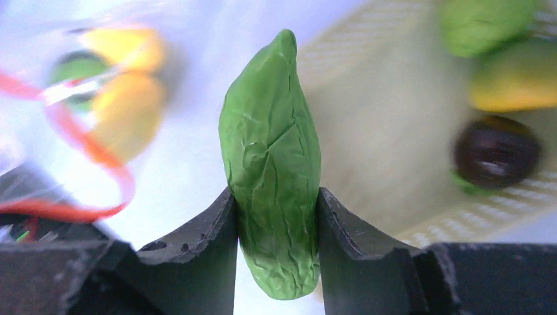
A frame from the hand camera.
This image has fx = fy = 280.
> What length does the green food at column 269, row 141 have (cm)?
10.9 cm
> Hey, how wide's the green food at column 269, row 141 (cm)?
4.0 cm
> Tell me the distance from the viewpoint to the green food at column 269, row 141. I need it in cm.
10.7 cm
